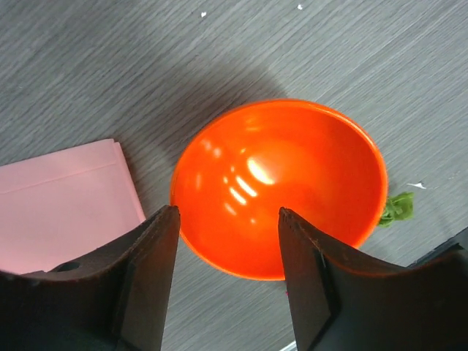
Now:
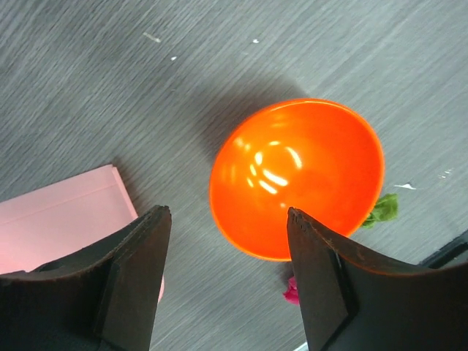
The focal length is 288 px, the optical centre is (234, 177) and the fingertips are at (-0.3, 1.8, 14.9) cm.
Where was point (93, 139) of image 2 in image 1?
[91, 105]
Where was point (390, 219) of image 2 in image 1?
[407, 218]
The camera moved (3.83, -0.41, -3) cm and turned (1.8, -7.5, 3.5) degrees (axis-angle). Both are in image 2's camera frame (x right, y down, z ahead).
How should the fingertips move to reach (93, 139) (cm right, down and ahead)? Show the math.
In image 1: (91, 105)
Lens distortion: small
With the camera's turn undone = (91, 105) rotated by (-1.8, 7.5, -3.5) degrees = (133, 125)
Shift in x = 133 − 93 = 40 px
Pixels from centre = 133 − 234 = -101 px
Depth = (focal length × move right − pixels from centre × move ahead) / shift = (288 × 3.83 − (-101) × (-3)) / 40 = (1103.04 − 303) / 40 = 800.04 / 40 = 20.0 cm
Right of the camera = (x − centre x) × depth / focal length = (93 − 234) × 20.0 / 288 = -9.8 cm
Down from the camera = (y − centre y) × depth / focal length = (139 − 177) × 20.0 / 288 = -2.6 cm
Offset = (right, down, depth) − fingertips = (-9.8, -2.6, 20.0) − (-0.3, 1.8, 14.9) = (-9.5, -4.4, 5.1) cm
Is that point where the fingertips would close? no
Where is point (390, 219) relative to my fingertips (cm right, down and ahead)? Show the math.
In image 1: (407, 218)
Lens distortion: small
With the camera's turn undone = (407, 218) rotated by (-1.8, 7.5, -3.5) degrees = (467, 219)
Shift in x = 467 − 390 = 77 px
Pixels from centre = 467 − 234 = 233 px
Depth = (focal length × move right − pixels from centre × move ahead) / shift = (288 × 3.83 − 233 × (-3)) / 77 = (1103.04 − (-699)) / 77 = 1802.04 / 77 = 23.4 cm
Right of the camera = (x − centre x) × depth / focal length = (390 − 234) × 23.4 / 288 = 12.7 cm
Down from the camera = (y − centre y) × depth / focal length = (219 − 177) × 23.4 / 288 = 3.4 cm
Offset = (right, down, depth) − fingertips = (12.7, 3.4, 23.4) − (-0.3, 1.8, 14.9) = (13.0, 1.6, 8.5) cm
Is that point where the fingertips would close? no
